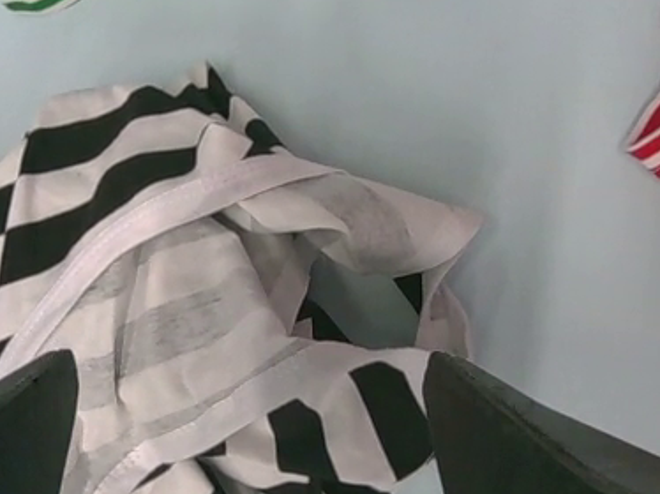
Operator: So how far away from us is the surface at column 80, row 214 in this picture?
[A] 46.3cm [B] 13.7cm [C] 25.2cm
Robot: C
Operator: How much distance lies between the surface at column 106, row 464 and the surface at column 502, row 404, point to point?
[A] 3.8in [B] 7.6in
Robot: B
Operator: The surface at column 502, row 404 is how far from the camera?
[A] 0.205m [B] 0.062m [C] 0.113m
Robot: C
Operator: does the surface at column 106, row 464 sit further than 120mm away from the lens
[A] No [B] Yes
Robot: B
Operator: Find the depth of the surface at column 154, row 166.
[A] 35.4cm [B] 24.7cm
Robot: B
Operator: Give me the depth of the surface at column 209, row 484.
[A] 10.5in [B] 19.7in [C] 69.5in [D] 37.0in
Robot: A
